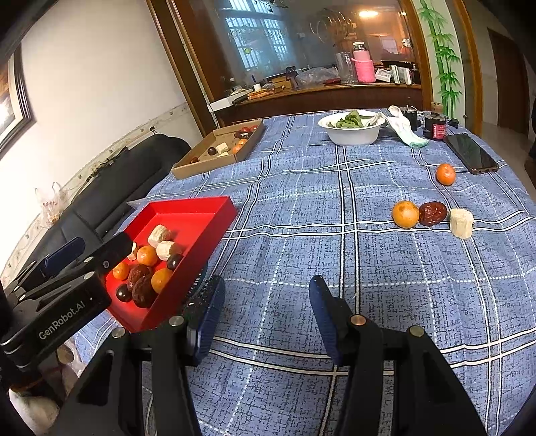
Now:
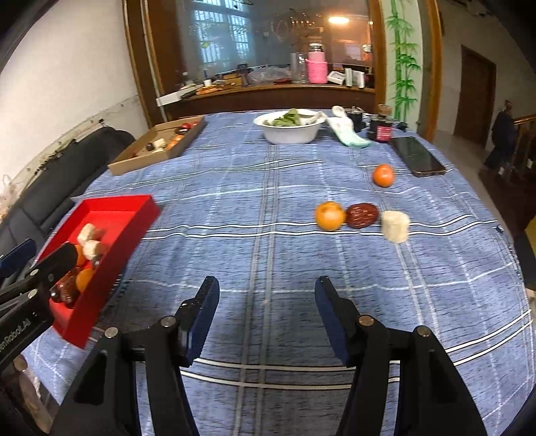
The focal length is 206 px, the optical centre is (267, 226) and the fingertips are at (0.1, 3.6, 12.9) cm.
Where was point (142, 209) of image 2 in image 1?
[221, 210]
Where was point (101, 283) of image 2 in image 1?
[181, 283]
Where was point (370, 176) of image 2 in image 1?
[433, 176]
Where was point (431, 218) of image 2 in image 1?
[490, 215]
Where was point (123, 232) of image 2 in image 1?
[203, 232]
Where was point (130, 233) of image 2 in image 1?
[210, 233]
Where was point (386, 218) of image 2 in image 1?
[453, 215]
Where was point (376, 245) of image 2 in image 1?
[445, 241]
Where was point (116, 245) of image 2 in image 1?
[196, 245]
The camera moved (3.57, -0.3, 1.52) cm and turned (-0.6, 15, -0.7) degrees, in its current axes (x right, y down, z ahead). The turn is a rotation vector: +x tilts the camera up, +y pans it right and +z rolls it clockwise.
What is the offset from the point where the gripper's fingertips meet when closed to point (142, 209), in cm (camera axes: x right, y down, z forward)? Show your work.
Same point in image 1: (221, 210)
Lens distortion: too large to triangulate
Depth by eye ~ 25.1 cm
Right of the camera ~ -17.6 cm
Down from the camera ~ -2.3 cm
From the fingertips = (right, down, depth) - fingertips = (-17.6, -2.3, 25.1) - (0.1, 3.6, 12.9) = (-17.7, -5.9, 12.2) cm
Is that point where the fingertips would close? no
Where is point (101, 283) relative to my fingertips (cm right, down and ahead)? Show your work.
Same point in image 1: (181, 283)
Lens distortion: too large to triangulate
Depth by eye ~ 17.6 cm
Right of the camera ~ -19.5 cm
Down from the camera ~ 6.8 cm
From the fingertips = (right, down, depth) - fingertips = (-19.5, 6.8, 17.6) - (0.1, 3.6, 12.9) = (-19.6, 3.2, 4.7) cm
Is that point where the fingertips would close? no
